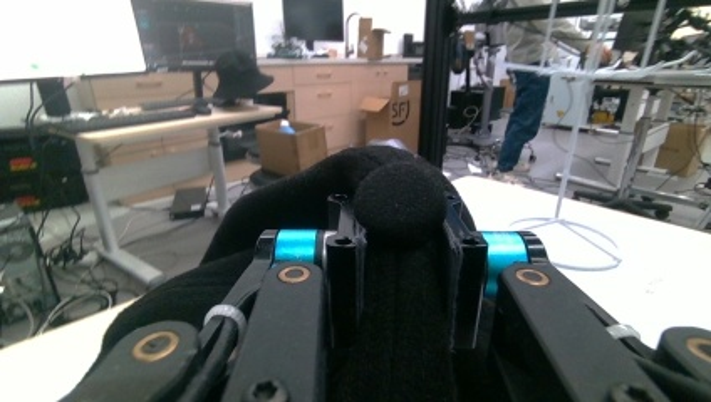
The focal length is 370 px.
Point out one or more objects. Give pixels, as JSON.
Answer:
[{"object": "black hat fabric", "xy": [401, 196]}]

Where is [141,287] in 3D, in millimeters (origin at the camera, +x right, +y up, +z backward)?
(-819, -331, -1383)

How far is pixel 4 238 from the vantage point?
115.9 centimetres

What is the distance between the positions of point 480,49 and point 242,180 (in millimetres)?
2692

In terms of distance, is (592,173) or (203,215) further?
(592,173)

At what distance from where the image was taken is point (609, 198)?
224.8cm

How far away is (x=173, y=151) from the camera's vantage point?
5.753 feet

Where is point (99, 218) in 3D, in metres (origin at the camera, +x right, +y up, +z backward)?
(-1.064, -0.074, -1.501)

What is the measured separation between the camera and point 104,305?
1264 mm

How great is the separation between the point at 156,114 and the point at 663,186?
3159 mm

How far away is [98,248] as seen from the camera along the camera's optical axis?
159.8 centimetres

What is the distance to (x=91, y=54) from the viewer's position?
51.49 inches

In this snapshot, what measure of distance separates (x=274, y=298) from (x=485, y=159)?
11.159 ft

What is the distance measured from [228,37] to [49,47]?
70.0 centimetres

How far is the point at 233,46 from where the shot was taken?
5.652ft

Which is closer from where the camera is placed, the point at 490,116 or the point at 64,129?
the point at 64,129

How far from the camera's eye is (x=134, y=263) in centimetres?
146.7

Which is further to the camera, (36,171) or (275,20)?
(275,20)
